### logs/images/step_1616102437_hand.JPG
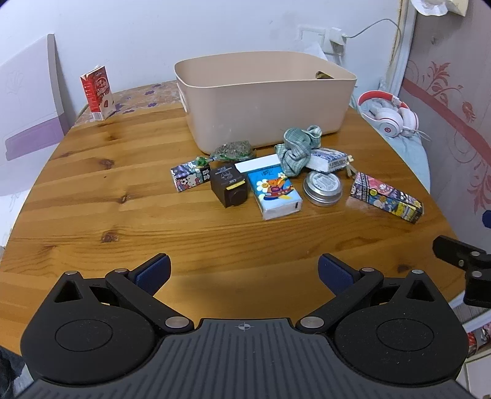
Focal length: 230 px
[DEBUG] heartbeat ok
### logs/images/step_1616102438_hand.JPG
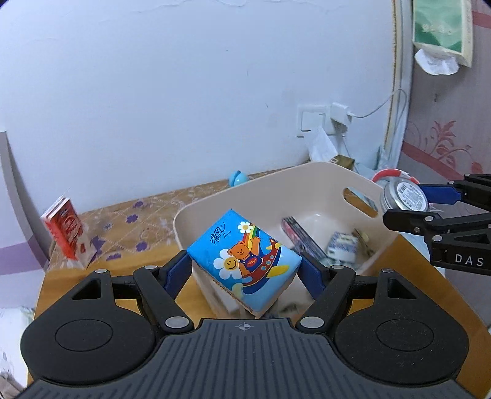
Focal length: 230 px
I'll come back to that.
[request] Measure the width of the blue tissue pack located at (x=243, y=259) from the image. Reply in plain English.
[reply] Width-wise, the blue tissue pack located at (x=243, y=259) comes in at 4.3 centimeters.
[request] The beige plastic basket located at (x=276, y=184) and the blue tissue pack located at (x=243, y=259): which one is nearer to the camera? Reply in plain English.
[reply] For the beige plastic basket located at (x=276, y=184) versus the blue tissue pack located at (x=243, y=259), closer to the camera is the blue tissue pack.
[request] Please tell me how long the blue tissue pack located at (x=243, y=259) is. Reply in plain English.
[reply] Along its longest axis, the blue tissue pack located at (x=243, y=259) measures 6.0 centimeters.
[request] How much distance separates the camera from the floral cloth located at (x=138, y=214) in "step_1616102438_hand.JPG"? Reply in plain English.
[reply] The estimated depth of the floral cloth located at (x=138, y=214) in "step_1616102438_hand.JPG" from the camera is 47.7 centimeters.
